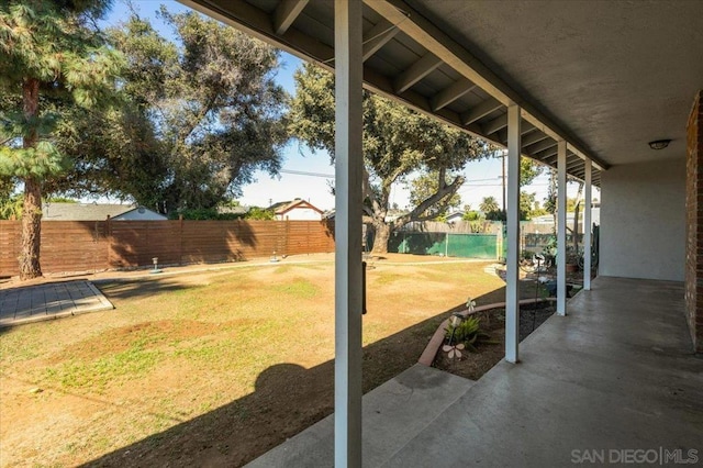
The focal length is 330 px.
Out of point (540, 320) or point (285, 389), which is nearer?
point (285, 389)

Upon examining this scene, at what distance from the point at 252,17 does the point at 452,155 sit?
12.0 metres

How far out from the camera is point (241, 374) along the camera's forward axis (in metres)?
3.19

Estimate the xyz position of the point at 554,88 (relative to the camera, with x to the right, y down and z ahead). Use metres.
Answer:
(1.71, -1.22, 2.77)

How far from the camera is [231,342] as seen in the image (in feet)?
13.4

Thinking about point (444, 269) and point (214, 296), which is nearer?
point (214, 296)

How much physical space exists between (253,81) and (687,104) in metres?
15.3

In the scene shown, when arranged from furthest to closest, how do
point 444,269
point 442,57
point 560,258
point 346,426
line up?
point 444,269
point 560,258
point 442,57
point 346,426

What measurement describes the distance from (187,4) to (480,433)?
280 centimetres

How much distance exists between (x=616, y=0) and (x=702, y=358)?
11.0 feet

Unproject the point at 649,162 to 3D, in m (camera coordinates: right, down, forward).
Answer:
(5.99, -1.44, 6.61)

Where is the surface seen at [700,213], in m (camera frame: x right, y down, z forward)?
(3.38, -0.20, 3.19)

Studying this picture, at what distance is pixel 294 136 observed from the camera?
567 inches

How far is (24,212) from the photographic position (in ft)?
27.0

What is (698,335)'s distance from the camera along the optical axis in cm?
318

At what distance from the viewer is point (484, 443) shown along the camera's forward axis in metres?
1.95

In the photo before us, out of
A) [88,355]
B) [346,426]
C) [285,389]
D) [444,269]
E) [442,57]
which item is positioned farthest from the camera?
[444,269]

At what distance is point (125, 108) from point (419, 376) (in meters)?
13.0

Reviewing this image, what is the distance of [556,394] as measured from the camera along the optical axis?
2.48 metres

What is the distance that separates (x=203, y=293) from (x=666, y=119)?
774cm

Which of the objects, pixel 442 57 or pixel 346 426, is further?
pixel 442 57

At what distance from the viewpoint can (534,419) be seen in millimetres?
2178

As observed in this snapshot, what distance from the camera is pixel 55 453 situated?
82.1 inches
